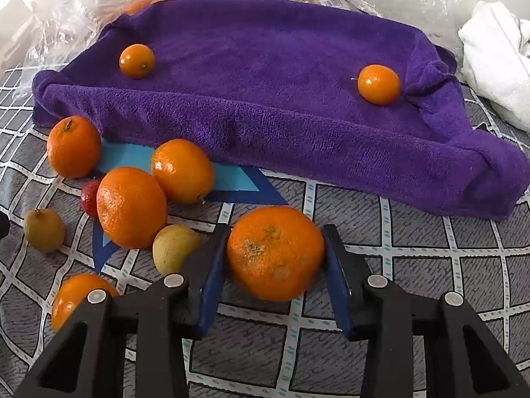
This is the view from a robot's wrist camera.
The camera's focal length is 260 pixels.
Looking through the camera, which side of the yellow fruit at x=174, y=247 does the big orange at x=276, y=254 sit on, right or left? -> Right.
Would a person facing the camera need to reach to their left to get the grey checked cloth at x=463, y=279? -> Yes.
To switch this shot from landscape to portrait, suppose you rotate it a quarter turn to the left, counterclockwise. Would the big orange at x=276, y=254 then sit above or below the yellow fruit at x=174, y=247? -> Above.
